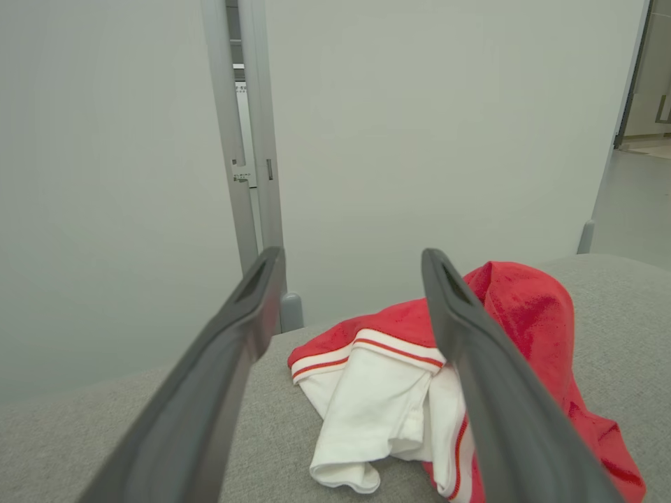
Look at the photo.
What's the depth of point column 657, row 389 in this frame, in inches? 10.6 inches
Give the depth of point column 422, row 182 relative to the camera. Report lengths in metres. 0.691 metres
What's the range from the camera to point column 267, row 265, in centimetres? 9.7 centimetres
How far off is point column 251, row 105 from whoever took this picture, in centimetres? 51.6 centimetres
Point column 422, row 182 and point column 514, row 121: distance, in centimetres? 26.1 centimetres
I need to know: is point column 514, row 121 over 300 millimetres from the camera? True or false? true
